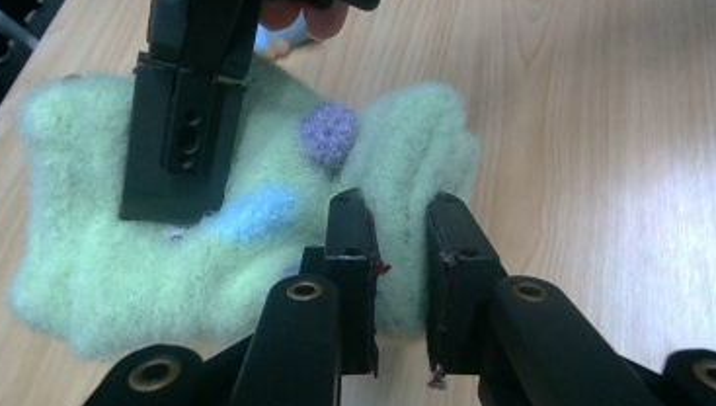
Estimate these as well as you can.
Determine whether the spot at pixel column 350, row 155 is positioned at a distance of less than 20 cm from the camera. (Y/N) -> Y.
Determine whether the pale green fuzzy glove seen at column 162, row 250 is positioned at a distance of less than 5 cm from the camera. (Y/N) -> N.
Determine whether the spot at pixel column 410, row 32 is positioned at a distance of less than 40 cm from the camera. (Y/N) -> Y.
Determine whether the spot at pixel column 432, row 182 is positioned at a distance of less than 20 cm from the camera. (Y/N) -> Y.
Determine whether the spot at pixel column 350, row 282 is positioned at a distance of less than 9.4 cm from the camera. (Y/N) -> Y.
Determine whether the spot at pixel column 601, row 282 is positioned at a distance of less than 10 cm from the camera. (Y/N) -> N.
